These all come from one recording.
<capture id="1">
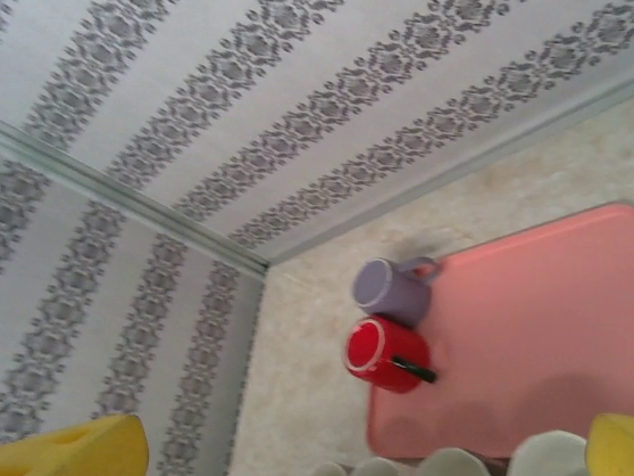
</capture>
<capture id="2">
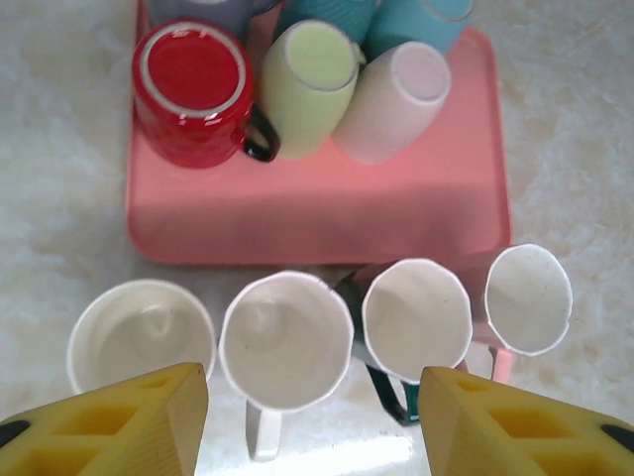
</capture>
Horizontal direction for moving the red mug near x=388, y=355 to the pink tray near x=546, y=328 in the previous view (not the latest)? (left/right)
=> Right
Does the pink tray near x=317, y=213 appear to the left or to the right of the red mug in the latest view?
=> Right
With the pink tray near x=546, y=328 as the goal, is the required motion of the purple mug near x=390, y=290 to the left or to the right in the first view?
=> Right
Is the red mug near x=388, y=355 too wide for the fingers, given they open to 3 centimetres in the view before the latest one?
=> Yes
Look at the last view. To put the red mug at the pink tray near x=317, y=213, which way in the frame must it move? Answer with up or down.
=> Down
